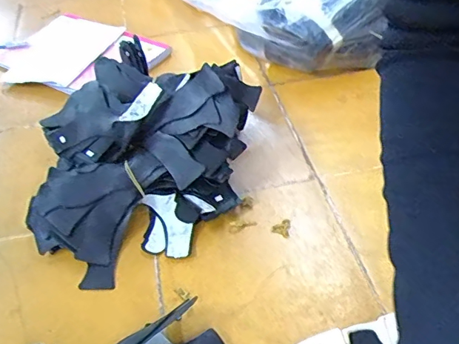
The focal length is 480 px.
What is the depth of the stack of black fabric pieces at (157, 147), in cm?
55.7
